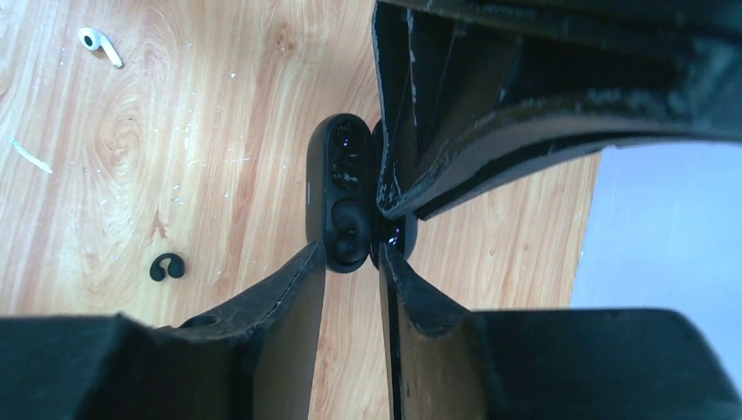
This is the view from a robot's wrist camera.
Distance from the claw tips to the small black earbud near column 176, row 267 is estimated at 229 millimetres.
Along the tool axis, the thin white fleck near column 42, row 165 sits beyond the tool tip by 121 millimetres.
The left/right displacement of the thin white fleck near column 42, row 165 relative to the tool tip is 239 millimetres left.
